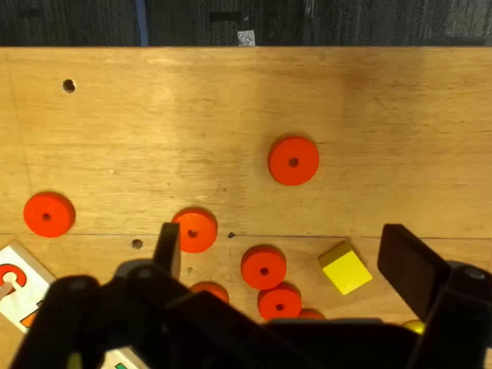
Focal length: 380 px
For the yellow block at [341, 264] to come late in a sideways sweep across the picture, which side should the sweep start on, right or left?
Answer: left
If the image were wrongly displayed as its mirror image, which way would one look from the red holed disc at [49, 213] to find the yellow block at [341, 264], right or left?
Answer: left
I want a half-size crop that includes the red holed disc at [49, 213]. Which half do I discard, right or left?
Answer: right
